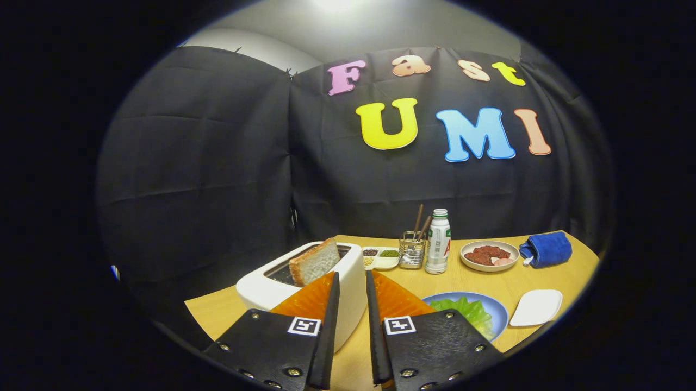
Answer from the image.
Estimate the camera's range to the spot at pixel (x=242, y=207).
That's 74.6 cm.
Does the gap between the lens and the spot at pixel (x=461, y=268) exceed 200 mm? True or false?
True.
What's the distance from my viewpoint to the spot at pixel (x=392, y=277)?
Maybe 44.8 cm.
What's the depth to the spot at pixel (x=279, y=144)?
93.0 cm or so.
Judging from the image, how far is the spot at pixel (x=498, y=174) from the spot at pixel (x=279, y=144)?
It's about 116.9 cm.
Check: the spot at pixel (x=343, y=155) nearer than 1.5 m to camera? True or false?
True.
